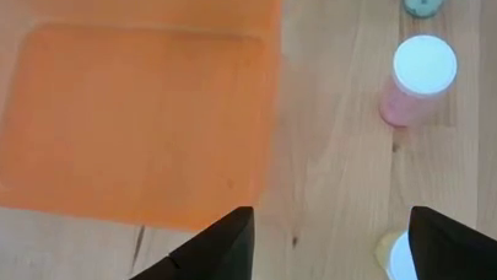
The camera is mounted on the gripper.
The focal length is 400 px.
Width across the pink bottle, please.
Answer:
2.2 cm
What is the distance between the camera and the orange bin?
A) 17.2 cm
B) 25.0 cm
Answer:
B) 25.0 cm
